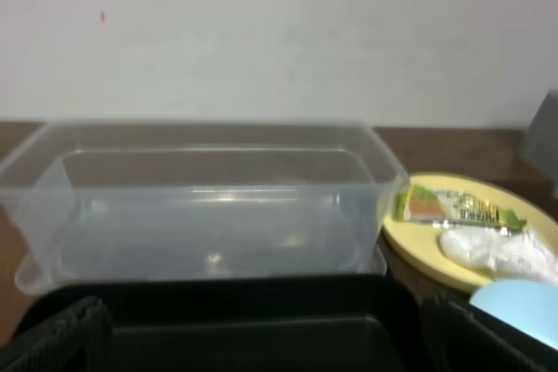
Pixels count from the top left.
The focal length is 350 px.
[request] how far sideways is the yellow plate at [413, 238] from the tool tip
A: 6.1 in to the right
B: 6.1 in to the left
[reply] A
[request] how far sideways is the light blue bowl at [557, 317] from the tool tip
A: 8.3 in to the right
B: 8.3 in to the left
[reply] A
[request] The yellow plate at [413, 238] — how far ahead of the fingertips along the approach axis?
A: 2.8 in
B: 9.2 in
C: 4.2 in
D: 6.2 in
[reply] B
[request] image from the wrist: is it up or down to get on the light blue bowl at [557, 317]
A: up
B: down
[reply] B
[request] How far must I push the gripper forward so the fingertips line up with the light blue bowl at [557, 317]?
A: 8.7 in
B: 4.4 in
[reply] B
